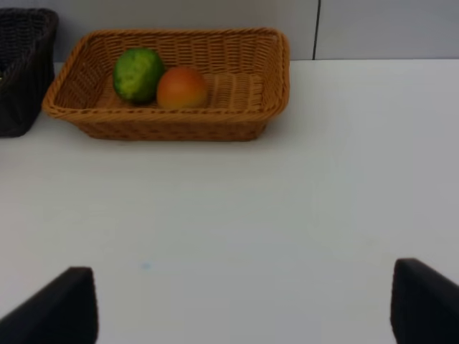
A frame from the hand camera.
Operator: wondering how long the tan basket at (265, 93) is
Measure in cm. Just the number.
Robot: 28.5
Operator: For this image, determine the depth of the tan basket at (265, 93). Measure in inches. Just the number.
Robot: 21.5
